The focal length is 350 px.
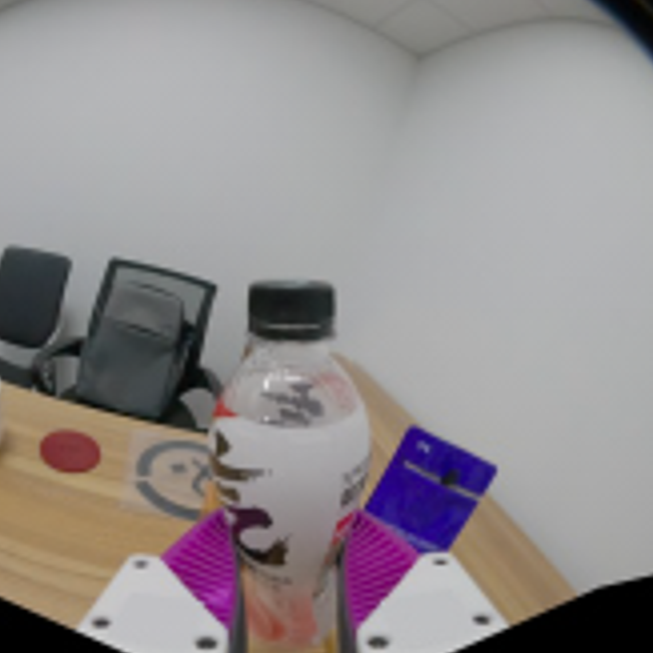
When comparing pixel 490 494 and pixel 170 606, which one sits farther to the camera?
pixel 490 494

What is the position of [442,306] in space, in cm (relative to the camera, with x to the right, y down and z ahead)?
(38.3, -7.3, 111.1)

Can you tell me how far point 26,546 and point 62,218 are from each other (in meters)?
1.54

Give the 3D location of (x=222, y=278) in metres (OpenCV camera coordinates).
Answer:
(-0.466, -0.227, 1.537)

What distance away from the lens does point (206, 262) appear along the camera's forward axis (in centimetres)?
149.4

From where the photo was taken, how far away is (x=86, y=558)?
0.21 m

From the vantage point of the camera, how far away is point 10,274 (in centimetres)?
95.0

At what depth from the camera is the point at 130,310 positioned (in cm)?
96.7

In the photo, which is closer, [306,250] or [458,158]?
[458,158]

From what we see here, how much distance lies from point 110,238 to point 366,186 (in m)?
1.24

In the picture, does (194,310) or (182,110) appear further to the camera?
(182,110)

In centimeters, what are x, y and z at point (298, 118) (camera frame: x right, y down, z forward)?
(-10.4, -101.5, 147.0)

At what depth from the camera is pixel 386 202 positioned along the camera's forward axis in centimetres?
158.4

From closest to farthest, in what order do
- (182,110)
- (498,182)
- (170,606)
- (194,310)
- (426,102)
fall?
(170,606), (498,182), (194,310), (182,110), (426,102)

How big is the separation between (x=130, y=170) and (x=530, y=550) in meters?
1.88

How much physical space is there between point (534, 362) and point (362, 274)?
97.8 centimetres

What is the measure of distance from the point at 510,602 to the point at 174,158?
1799 millimetres

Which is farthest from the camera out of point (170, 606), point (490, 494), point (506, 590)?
point (490, 494)

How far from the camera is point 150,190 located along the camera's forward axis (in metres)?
1.33

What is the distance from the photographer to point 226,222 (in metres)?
1.49

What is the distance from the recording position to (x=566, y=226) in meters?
0.73

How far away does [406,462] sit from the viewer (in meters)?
0.36

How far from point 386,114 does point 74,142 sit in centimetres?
155.2
